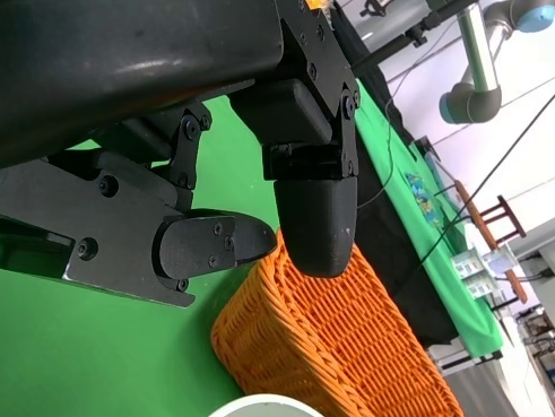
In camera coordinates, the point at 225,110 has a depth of 21.2 inches.
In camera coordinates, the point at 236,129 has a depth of 21.3 inches.
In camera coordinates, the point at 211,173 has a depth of 17.3 inches.
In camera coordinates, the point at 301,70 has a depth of 4.6 inches.
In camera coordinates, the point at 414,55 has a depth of 66.5 inches.
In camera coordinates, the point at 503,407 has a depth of 41.4 inches.
